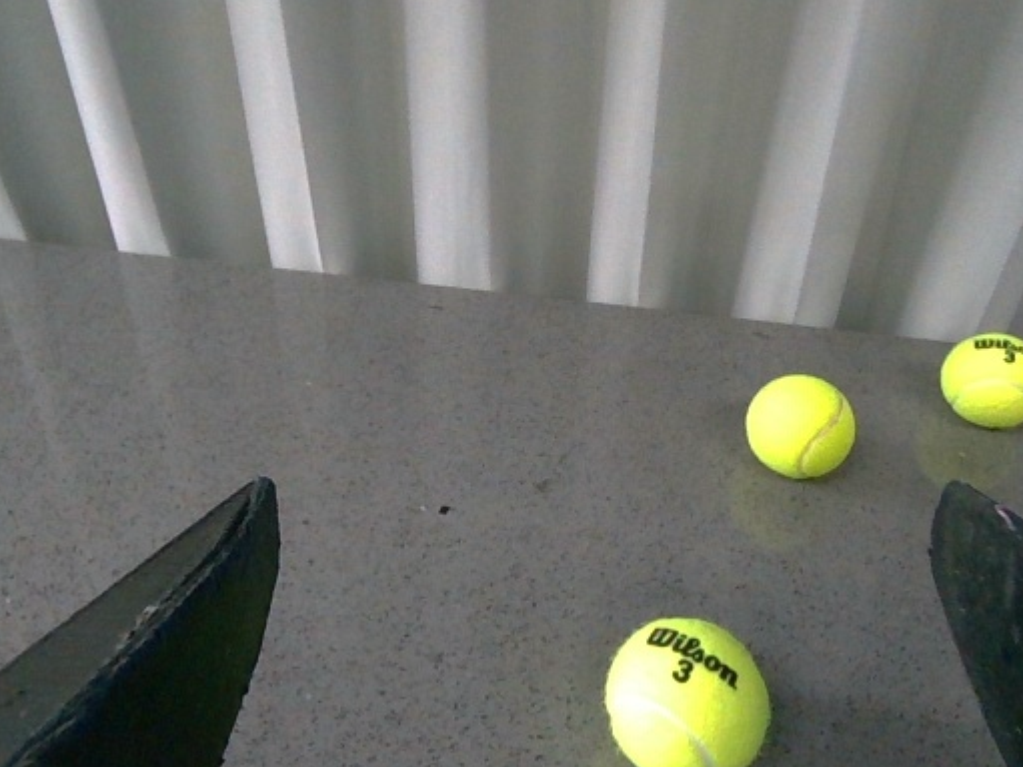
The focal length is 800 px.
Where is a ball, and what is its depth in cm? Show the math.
Pixel: (689, 703)
Endpoints: (611, 727), (761, 677)
Apparent span = sqrt((761 - 611)^2 + (727 - 677)^2) = 158 px
Real span ≈ 6.7 cm
Distance from the camera = focal length * real span / apparent span = 800 * 6.7 / 158 = 33.9 cm
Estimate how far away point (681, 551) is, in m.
0.462
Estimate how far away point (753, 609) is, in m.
0.427
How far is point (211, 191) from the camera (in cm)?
74.4
